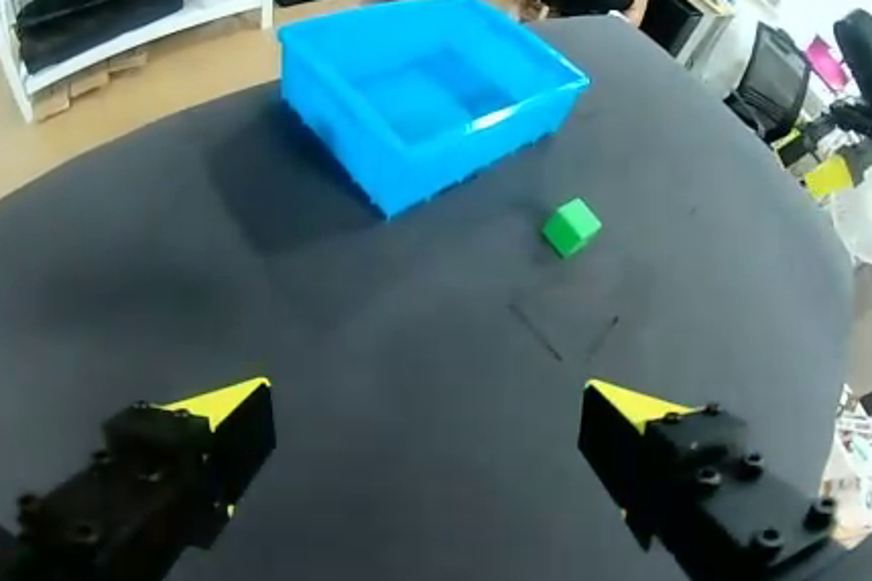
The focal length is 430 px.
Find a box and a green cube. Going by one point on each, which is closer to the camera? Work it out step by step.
Box: pixel (427, 151), depth ≈ 25.1 cm
Green cube: pixel (570, 228), depth ≈ 30.4 cm
Depths: 25.1 < 30.4
Closer to the camera: box
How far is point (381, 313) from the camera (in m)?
0.260
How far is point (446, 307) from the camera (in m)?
0.272
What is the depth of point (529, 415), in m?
0.240
